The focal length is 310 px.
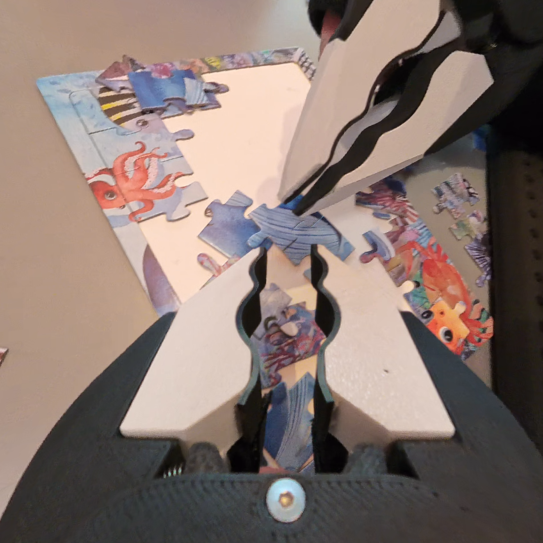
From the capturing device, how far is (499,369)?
216 mm

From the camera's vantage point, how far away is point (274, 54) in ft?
0.938

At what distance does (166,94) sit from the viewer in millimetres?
236

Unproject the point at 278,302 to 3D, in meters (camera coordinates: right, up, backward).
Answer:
(0.006, -0.021, -0.200)

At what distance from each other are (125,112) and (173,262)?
0.374 feet

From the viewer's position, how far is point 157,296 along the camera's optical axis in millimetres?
184

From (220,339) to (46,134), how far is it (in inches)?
7.84

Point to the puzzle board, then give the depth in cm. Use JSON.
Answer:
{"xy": [250, 134], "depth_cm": 24.6}

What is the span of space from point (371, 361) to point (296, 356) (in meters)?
0.119

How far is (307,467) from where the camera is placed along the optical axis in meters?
0.169

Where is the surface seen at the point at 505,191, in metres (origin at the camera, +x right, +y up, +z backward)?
(0.217, 0.073, -0.280)

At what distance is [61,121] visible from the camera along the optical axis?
21.0 cm

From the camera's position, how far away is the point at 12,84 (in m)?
0.211

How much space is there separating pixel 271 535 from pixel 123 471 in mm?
29

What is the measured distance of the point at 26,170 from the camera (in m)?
0.192
